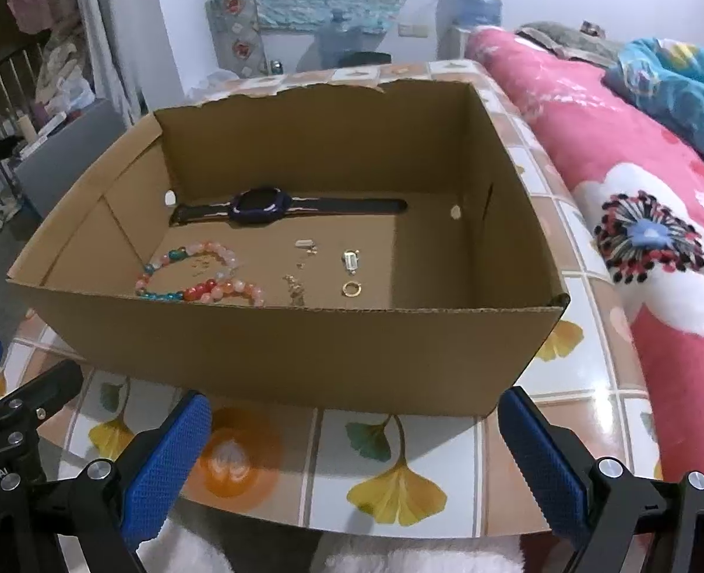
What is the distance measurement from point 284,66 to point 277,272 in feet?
6.993

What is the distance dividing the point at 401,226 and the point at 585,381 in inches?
6.79

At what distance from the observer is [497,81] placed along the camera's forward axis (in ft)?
1.690

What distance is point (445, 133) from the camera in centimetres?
25.5

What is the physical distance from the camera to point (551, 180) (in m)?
0.260

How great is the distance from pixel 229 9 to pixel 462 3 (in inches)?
49.80

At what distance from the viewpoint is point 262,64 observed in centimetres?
178.9

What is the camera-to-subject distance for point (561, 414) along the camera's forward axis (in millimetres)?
142

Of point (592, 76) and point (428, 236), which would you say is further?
point (592, 76)

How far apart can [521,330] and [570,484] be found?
5.0cm

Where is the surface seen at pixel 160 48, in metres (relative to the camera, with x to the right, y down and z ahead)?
(-0.953, -1.191, 1.302)

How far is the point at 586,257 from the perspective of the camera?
202 mm

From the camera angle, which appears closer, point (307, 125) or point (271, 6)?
point (307, 125)

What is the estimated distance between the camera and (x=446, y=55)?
175.5cm

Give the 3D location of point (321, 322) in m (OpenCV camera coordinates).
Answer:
(-0.009, 0.011, 0.105)

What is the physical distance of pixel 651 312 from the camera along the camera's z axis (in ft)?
0.595

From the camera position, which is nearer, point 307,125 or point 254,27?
point 307,125
